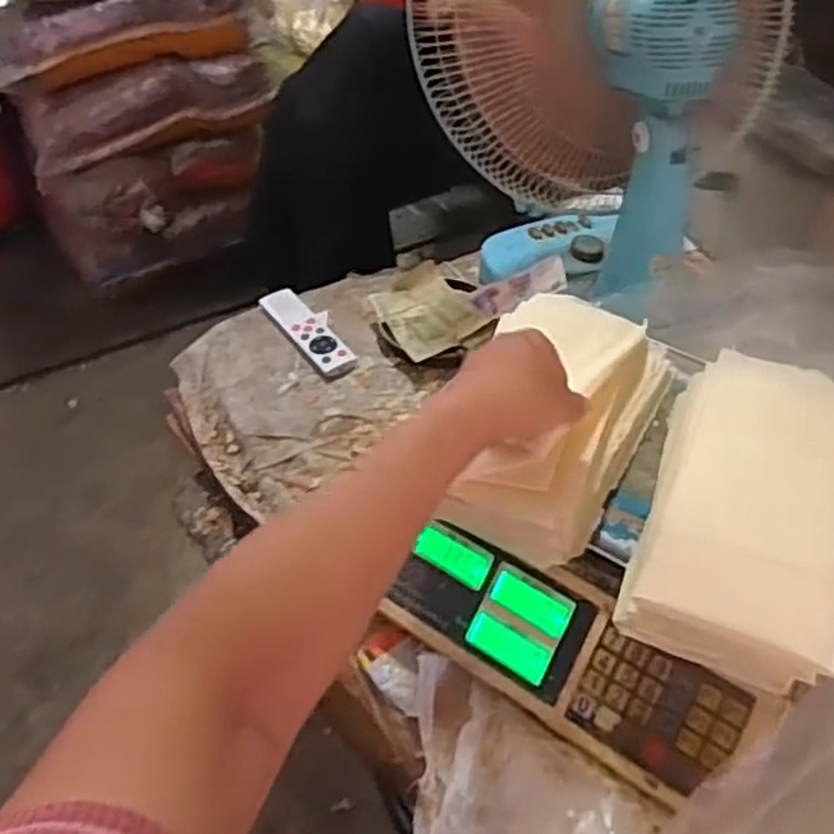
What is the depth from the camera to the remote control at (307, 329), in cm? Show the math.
Edge pixels: (272, 292), (344, 375)
Actual size parallel to the image plane: about 12.0 cm
Size in pixels = sqrt((344 - 272)^2 + (375 - 292)^2) = 110 px
Focal length: about 820 px
Depth = focal length * actual size / size in pixels = 820 * 12.0 / 110 = 89.5 cm
